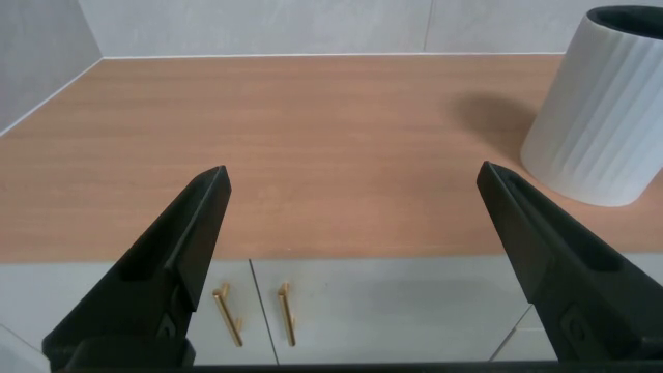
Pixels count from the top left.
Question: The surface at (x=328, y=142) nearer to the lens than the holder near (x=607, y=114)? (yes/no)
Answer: No

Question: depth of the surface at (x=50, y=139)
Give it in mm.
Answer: About 519 mm

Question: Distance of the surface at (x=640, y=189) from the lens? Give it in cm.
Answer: About 41.2 cm

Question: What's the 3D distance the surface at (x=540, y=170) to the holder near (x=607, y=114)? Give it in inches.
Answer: About 4.1 in

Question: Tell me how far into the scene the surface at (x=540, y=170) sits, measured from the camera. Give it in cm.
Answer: About 45.0 cm

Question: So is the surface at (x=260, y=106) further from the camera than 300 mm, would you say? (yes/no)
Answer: Yes

